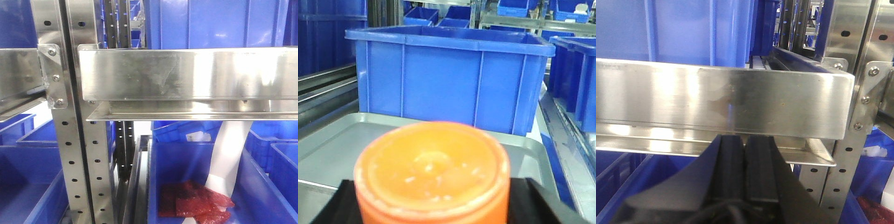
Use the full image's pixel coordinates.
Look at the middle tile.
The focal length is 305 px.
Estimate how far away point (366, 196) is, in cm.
8.6
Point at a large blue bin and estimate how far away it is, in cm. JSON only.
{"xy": [446, 75], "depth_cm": 53.1}
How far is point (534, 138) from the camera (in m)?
0.524
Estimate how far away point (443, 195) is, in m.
0.079
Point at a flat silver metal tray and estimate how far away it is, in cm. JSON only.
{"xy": [310, 150], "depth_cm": 44.7}
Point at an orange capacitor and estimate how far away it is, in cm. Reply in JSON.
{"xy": [432, 175], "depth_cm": 8.5}
